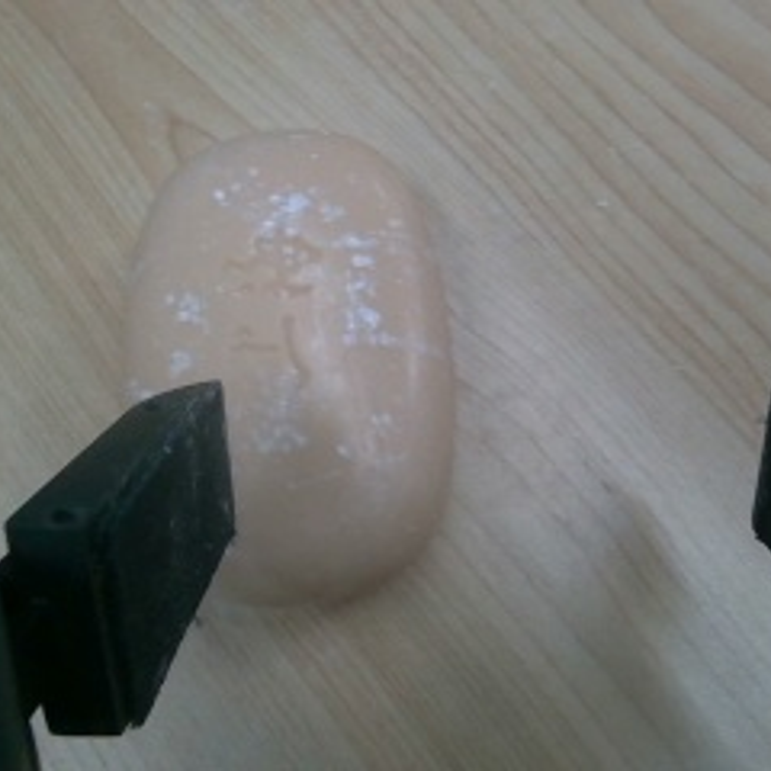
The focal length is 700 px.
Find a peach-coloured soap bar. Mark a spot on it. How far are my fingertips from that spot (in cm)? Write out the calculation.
Where the fingertips would meet: pixel (494, 425), depth ≈ 11.2 cm
Peach-coloured soap bar: pixel (287, 300), depth ≈ 11.8 cm
Ahead = object depth − fingertip depth = 11.8 − 11.2 = 0.6 cm
Right of the fingertips ≈ -3.4 cm
Down from the fingertips ≈ -2.1 cm
Total distance = √(ahead² + right² + down²) = √(0.6² + (-3.4)² + (-2.1)²) = 4.0 cm
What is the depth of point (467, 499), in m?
0.133
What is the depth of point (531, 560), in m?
0.129
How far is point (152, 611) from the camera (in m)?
0.072
